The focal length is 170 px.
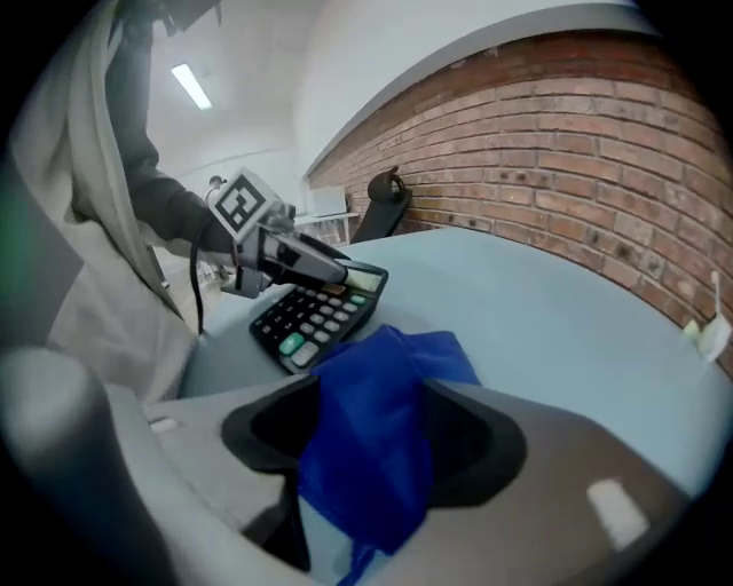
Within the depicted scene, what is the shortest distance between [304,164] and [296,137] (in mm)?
699

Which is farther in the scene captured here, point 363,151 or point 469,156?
point 363,151

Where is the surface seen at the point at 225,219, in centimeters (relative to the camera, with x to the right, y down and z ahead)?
(-16.1, -8.4, 15.5)

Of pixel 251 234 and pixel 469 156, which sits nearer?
pixel 251 234

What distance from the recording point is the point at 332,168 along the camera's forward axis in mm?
1642

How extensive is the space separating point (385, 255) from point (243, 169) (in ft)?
1.075

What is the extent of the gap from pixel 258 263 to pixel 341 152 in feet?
5.634

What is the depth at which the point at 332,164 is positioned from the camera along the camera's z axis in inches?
63.50

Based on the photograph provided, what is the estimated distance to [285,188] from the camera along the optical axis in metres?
2.635

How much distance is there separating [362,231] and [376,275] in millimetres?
859

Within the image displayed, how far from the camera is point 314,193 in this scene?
1.375 m

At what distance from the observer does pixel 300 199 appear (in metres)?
2.809

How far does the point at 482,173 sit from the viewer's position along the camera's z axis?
0.470 metres

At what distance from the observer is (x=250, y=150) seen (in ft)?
6.962

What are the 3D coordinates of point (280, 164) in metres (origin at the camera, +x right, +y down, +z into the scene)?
(-1.515, -2.244, 2.426)

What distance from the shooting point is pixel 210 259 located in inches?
7.94

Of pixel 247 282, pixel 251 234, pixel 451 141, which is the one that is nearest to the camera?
pixel 251 234

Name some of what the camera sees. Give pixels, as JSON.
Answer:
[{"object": "cloth", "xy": [372, 434]}]
